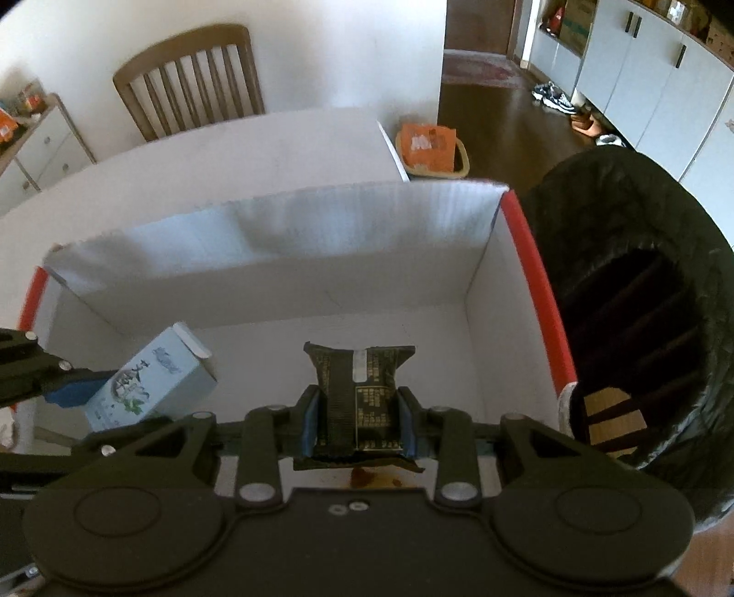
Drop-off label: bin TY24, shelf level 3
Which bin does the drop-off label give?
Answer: Bin TY24
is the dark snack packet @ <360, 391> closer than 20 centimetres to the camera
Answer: yes
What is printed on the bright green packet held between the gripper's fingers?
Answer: The packet between the fingers isn't bright green; it is black with gold-coloured printing.
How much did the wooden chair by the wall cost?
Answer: I can't tell the chair's price from a photo.
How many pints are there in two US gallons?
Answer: There are 16 US pints in two US gallons.
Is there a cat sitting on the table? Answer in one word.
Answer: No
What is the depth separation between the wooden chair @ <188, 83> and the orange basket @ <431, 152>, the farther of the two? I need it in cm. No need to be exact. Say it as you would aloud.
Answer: twenty-seven centimetres
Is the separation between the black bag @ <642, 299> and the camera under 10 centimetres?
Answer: no
